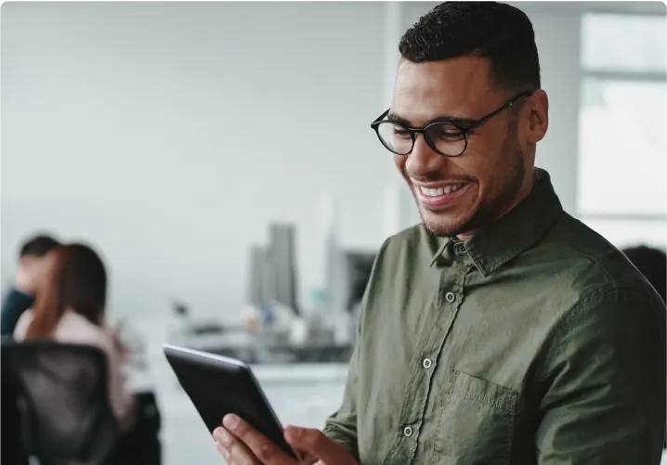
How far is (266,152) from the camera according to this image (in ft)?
24.7

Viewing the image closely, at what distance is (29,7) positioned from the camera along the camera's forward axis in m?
7.30

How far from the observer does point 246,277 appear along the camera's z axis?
761 cm

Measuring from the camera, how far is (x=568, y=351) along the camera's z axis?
1.12 m

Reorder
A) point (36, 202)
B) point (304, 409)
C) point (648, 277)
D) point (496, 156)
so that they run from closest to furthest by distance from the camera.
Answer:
point (496, 156) → point (648, 277) → point (304, 409) → point (36, 202)

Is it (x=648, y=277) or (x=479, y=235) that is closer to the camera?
(x=479, y=235)

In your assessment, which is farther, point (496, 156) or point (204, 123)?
point (204, 123)

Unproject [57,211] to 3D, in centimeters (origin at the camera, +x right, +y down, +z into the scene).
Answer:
(-221, -17, 731)

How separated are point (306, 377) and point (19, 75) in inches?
174

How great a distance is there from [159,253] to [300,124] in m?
1.57

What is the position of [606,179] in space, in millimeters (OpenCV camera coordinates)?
(2223, -432, 7457)

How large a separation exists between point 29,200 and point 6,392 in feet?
13.5

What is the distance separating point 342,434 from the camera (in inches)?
57.6

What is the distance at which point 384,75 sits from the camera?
25.6 ft

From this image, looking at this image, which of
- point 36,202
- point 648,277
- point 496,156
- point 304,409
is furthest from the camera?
point 36,202

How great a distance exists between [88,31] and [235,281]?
7.71 feet

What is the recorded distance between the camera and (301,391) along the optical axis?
399 centimetres

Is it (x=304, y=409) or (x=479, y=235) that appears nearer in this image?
(x=479, y=235)

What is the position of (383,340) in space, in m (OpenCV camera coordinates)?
(0.08, 0.16, 1.40)

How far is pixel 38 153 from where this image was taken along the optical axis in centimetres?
729

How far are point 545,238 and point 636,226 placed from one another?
267 inches

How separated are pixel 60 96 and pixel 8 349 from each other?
445cm

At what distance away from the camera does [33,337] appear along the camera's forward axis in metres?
3.55
